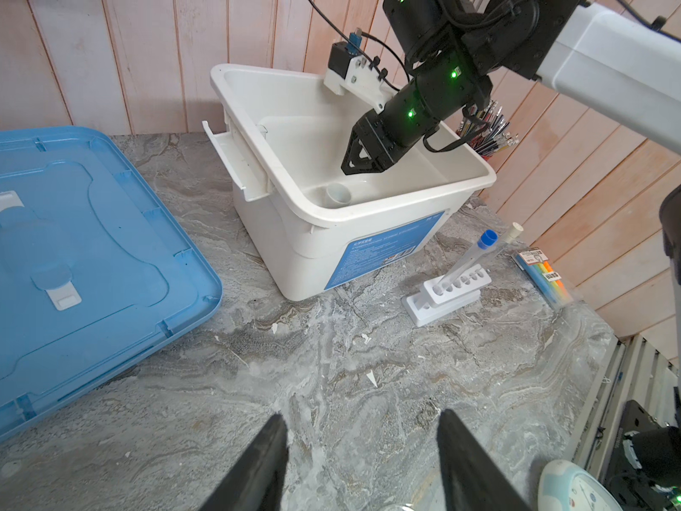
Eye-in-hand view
Listing the blue lid @ (72,265) and the blue-capped tube @ (470,259) by position from left to right, someone accidentally reversed the order. Which ended up first, the blue lid @ (72,265) or the blue-capped tube @ (470,259)? -> the blue-capped tube
If air were blown at the blue-capped tube @ (470,259) from the outside inward toward the photo's middle, which way would the blue-capped tube @ (470,259) be pushed, right or left? -> left
Would a small rightward shift of the gripper, as seen by the wrist camera, take it away from or toward the blue lid @ (72,265)? -> away from
